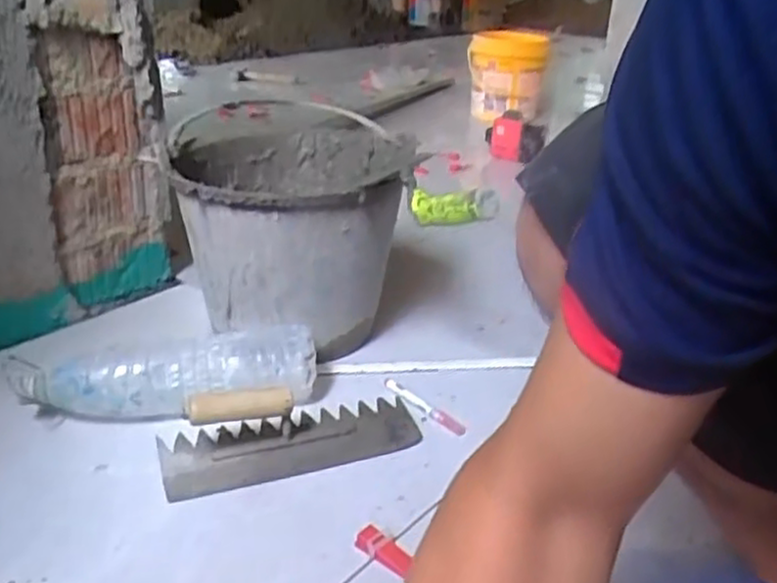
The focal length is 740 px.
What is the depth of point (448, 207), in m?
0.80
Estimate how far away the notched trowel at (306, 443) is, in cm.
81.5
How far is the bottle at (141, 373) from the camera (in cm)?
85.7
